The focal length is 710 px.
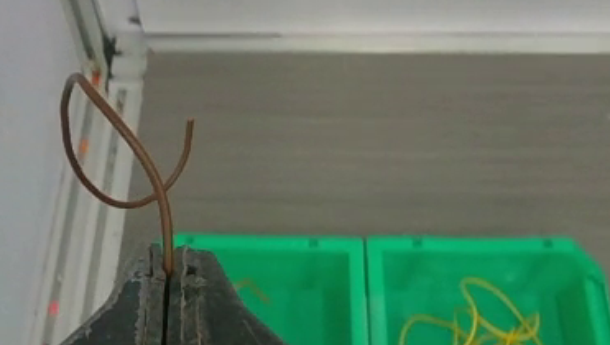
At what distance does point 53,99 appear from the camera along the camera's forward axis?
62.7cm

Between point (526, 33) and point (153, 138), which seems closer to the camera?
point (153, 138)

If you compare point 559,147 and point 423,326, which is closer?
point 423,326

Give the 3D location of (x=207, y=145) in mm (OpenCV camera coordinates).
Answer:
(-91, -25, 651)

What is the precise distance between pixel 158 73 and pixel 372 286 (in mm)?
320

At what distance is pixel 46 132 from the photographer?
609 millimetres

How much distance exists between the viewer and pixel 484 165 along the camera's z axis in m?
0.651

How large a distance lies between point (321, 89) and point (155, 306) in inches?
23.35

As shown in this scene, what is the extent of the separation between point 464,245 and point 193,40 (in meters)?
0.348

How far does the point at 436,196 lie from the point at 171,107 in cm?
25.4

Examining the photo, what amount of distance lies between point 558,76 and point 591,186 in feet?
0.385

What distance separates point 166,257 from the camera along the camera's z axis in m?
0.129

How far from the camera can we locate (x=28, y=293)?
57.3cm

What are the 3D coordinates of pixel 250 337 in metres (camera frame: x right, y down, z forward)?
(-0.007, 0.021, 0.092)

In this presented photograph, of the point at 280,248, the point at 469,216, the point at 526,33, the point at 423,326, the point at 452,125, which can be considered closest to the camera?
the point at 280,248

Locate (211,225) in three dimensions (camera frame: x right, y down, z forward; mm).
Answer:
(-82, 46, 609)

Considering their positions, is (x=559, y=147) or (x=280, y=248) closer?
(x=280, y=248)

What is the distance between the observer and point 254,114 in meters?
0.669

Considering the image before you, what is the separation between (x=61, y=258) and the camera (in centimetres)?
62.2

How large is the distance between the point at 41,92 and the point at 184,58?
159 millimetres

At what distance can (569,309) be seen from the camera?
567 mm

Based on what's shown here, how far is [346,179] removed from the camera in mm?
638

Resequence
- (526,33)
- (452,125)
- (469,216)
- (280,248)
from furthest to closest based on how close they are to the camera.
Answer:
(526,33) > (452,125) > (469,216) > (280,248)
